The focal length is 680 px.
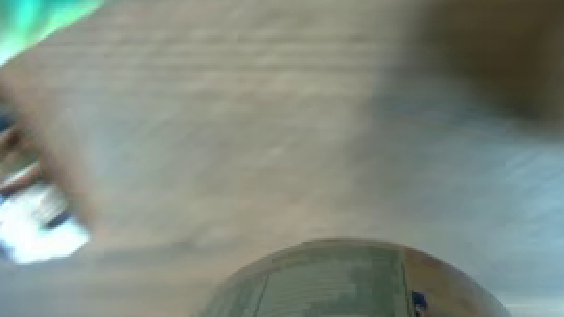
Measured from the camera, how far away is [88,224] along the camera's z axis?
25.5 centimetres

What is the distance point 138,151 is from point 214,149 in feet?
0.10

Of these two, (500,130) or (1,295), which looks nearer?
(500,130)

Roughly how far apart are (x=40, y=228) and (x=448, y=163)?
0.508 feet

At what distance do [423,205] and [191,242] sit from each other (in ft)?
0.30

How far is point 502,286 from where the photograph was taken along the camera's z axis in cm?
17.0

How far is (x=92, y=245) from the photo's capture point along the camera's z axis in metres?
0.26

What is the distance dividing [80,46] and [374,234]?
9.7cm

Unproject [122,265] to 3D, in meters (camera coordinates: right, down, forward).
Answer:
(-0.059, 0.041, 0.261)

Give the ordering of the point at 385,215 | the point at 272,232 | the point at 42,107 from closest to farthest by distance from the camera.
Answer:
the point at 385,215, the point at 272,232, the point at 42,107

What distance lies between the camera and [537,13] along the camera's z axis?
126 millimetres

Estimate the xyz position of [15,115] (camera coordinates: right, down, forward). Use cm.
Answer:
(-8.6, -1.3, 23.7)

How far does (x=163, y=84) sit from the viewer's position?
19.1 centimetres

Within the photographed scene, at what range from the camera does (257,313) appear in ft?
0.29

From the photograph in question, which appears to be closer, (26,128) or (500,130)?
(500,130)

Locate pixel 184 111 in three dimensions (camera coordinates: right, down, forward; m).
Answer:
(-0.026, -0.012, 0.193)

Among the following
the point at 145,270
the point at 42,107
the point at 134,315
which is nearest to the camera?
the point at 42,107

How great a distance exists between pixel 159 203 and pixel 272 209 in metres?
0.04

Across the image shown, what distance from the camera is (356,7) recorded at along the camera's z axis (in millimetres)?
146

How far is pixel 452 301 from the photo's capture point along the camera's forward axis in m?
0.09

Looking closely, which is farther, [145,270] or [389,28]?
[145,270]

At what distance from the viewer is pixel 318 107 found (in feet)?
0.55

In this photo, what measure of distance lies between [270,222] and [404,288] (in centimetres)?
11.5
